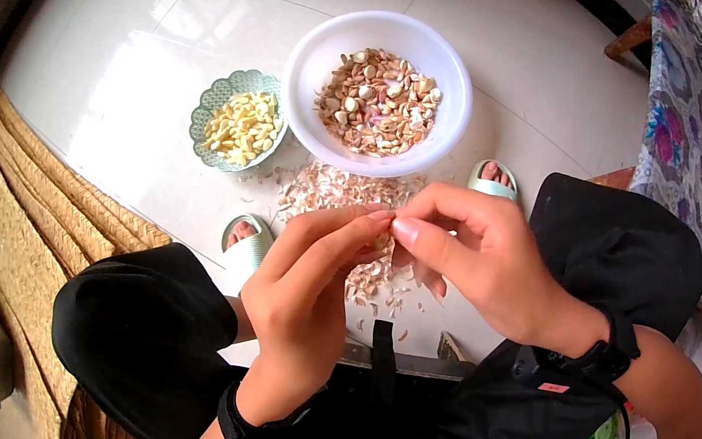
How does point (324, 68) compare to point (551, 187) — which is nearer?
point (551, 187)

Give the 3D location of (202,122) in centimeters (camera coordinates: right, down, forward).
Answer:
(-30.8, -20.7, 58.1)

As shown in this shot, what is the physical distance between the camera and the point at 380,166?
555 mm

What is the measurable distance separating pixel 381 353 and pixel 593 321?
0.325 metres

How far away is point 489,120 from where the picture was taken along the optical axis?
60.8 centimetres

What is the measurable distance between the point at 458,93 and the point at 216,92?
1.577 ft

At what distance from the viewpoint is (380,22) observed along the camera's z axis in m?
0.526

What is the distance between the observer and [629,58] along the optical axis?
1.920 feet

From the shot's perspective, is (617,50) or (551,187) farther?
(617,50)

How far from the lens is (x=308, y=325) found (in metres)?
0.145

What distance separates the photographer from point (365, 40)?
1.882 ft

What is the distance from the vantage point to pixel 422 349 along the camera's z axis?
603 millimetres

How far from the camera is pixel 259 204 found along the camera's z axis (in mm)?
611

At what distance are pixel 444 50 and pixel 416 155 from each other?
0.717ft

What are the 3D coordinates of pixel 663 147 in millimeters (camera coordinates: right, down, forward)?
(362, -101, 223)

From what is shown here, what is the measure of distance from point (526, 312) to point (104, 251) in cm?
71.0

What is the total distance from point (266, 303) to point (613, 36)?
3.765 ft

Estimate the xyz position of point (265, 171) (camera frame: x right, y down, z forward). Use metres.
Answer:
(-0.171, -0.097, 0.612)

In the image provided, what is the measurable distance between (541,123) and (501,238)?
0.640m

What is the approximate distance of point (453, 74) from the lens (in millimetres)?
523
